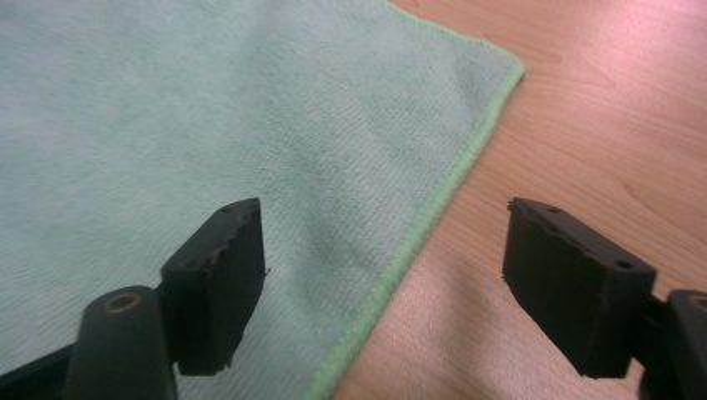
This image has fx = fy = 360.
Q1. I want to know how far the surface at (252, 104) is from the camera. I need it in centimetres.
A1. About 15.1 cm.

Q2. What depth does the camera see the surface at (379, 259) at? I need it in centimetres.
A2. 12.2 cm from the camera.

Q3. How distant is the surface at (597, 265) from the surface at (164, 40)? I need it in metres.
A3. Close to 0.188 m.

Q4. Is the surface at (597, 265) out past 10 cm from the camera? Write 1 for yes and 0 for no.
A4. 0

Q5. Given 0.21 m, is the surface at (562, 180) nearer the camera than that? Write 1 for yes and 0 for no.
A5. 1

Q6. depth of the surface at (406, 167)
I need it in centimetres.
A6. The camera is 13.8 cm from the surface at (406, 167).

